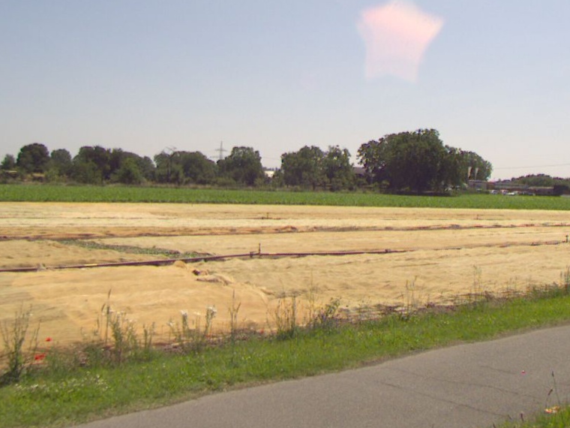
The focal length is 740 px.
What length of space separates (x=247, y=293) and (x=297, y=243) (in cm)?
1303

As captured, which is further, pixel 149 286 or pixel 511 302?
pixel 149 286

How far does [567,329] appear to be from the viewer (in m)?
10.7

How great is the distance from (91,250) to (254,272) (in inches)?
274

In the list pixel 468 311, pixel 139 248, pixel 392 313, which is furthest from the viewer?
pixel 139 248

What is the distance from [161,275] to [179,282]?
1766 mm

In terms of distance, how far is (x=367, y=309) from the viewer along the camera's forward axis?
1308 cm

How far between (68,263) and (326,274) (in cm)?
656

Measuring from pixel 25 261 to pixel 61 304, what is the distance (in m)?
6.75

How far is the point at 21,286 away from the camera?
15118 millimetres

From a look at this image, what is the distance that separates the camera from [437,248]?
26.3 meters

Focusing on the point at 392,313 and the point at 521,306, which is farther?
the point at 521,306

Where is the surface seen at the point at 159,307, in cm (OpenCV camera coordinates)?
(-201, 143, 1188)

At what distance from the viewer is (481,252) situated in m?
25.8

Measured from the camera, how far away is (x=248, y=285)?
48.5 feet

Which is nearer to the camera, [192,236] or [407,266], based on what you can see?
[407,266]

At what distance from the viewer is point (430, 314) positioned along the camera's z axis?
1159cm

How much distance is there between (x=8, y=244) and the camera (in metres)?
23.9

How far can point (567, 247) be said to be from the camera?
29421 mm

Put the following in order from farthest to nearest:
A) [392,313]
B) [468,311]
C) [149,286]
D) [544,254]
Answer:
[544,254] → [149,286] → [468,311] → [392,313]

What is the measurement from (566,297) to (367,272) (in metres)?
5.29

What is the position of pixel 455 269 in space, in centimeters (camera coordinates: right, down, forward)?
(434, 136, 1919)

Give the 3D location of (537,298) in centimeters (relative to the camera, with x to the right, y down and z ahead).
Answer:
(456, 146, 1366)
